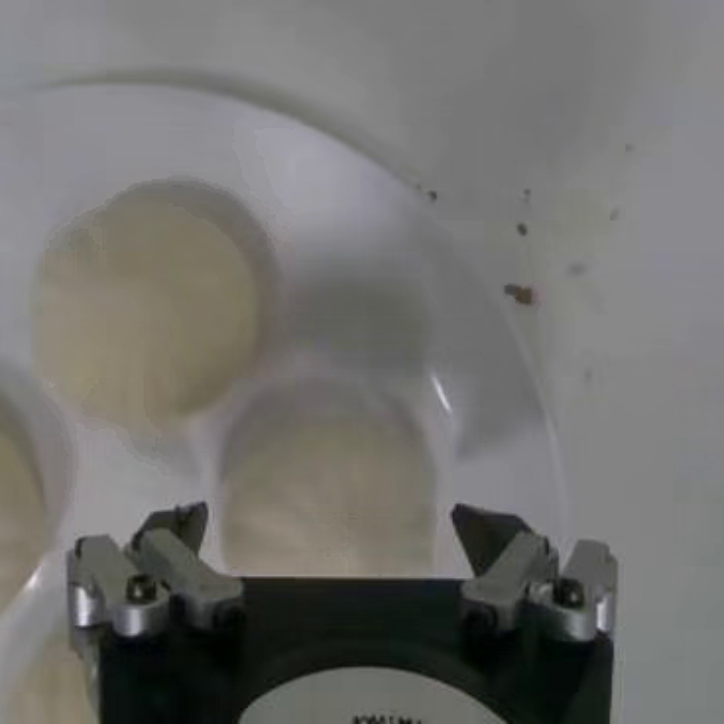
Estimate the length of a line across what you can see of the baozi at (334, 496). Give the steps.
Physical size ≈ 8.3 cm
Edge pixels: (225, 496), (431, 496)
Apparent size = 431 − 225 = 206 px
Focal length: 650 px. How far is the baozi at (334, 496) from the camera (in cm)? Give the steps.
Distance = focal length × physical size ÷ apparent size = 650 × 8.3 ÷ 206 = 26.2 cm
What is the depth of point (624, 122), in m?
0.300
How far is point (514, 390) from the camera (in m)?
0.261
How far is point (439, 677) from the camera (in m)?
0.126
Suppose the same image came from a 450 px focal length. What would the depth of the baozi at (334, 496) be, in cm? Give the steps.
Distance = focal length × physical size ÷ apparent size = 450 × 8.3 ÷ 206 = 18.1 cm
